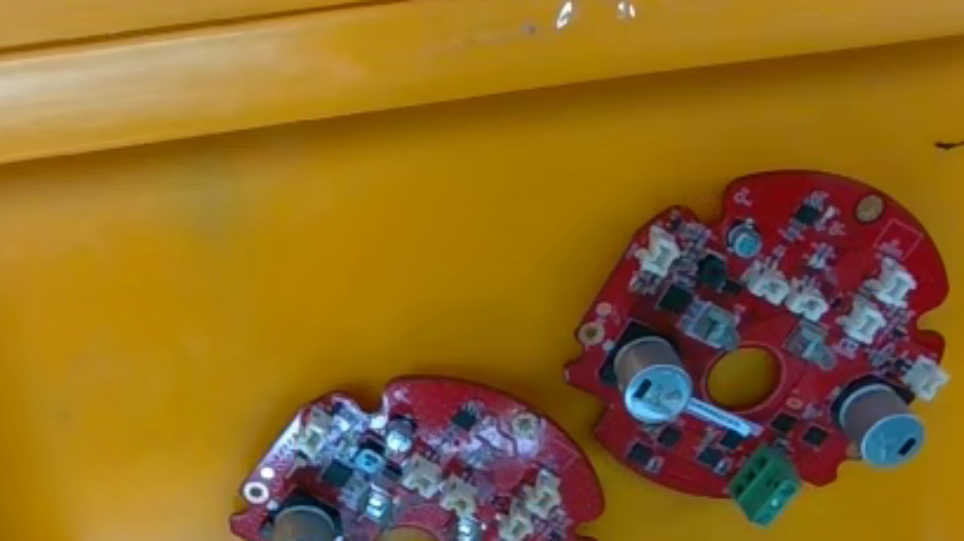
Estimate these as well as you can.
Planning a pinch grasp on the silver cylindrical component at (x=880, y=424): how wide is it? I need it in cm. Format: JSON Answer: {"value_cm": 1.5}
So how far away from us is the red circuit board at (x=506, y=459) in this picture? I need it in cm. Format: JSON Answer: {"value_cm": 22.9}
